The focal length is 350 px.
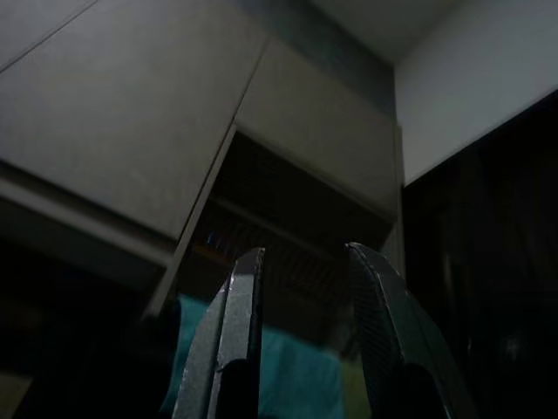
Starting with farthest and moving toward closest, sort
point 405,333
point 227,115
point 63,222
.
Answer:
point 227,115 → point 63,222 → point 405,333

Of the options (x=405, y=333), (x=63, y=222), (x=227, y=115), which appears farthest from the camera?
(x=227, y=115)

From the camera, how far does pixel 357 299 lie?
4.04 inches

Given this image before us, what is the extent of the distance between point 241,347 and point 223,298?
0.02 metres

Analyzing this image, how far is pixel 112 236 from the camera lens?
1.981 feet

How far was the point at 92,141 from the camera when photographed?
0.66 metres

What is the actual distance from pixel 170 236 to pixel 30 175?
244 millimetres

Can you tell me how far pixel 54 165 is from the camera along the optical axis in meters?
0.60

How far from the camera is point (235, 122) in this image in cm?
88.9

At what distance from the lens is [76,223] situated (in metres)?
0.58

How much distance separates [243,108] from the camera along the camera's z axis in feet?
3.06

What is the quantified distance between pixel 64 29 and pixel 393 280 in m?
0.91

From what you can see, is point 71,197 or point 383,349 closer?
point 383,349

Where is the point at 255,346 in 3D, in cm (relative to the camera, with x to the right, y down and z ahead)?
(-0.5, 3.1, 7.4)

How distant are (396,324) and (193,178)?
0.70 meters

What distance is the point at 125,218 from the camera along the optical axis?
0.62m

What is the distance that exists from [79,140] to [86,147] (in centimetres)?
1.6

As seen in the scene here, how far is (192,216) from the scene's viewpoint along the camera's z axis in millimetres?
689

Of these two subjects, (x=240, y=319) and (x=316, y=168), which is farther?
(x=316, y=168)

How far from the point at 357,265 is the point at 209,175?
68.7 centimetres

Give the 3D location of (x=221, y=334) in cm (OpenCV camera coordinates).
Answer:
(-1.2, 2.9, 7.5)

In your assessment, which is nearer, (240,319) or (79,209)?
(240,319)

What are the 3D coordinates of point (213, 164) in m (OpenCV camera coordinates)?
(-0.144, -0.081, 0.783)
